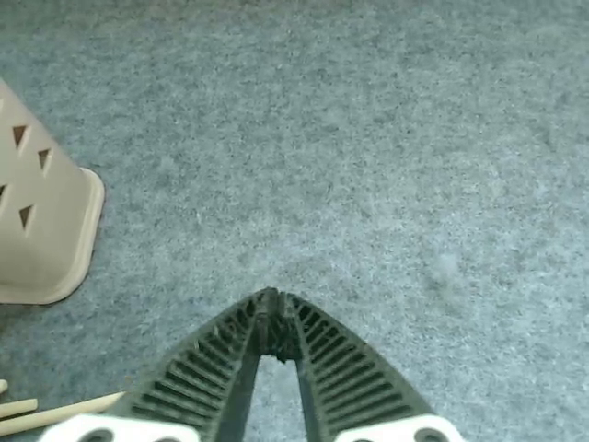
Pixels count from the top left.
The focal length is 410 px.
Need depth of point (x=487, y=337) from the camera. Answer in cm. 18.4
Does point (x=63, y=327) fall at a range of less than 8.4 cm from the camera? Nope.
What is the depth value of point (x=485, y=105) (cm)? 24.0
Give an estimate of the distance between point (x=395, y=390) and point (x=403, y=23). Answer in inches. 9.8
